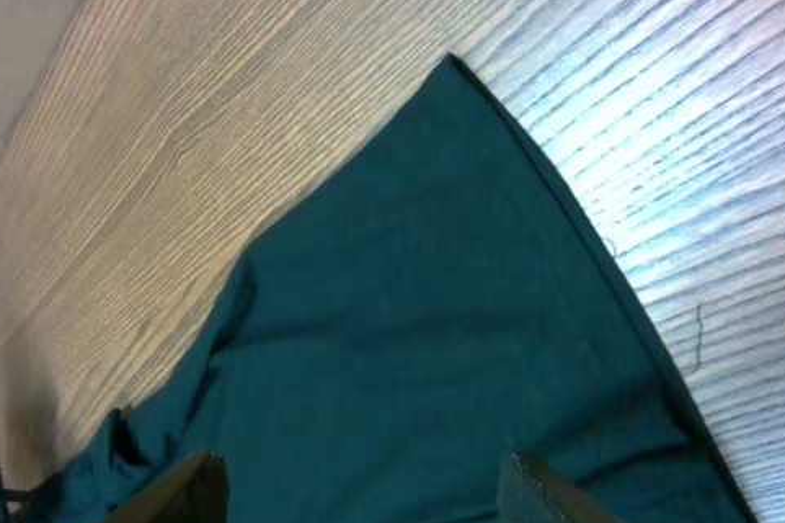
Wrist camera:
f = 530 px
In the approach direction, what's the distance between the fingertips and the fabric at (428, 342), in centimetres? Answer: 18.8 cm more.
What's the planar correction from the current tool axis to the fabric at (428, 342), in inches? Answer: It's 1.5 in to the right and 3.3 in down.
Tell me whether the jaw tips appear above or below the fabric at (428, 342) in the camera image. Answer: The jaw tips appear below the fabric at (428, 342) in the camera image.
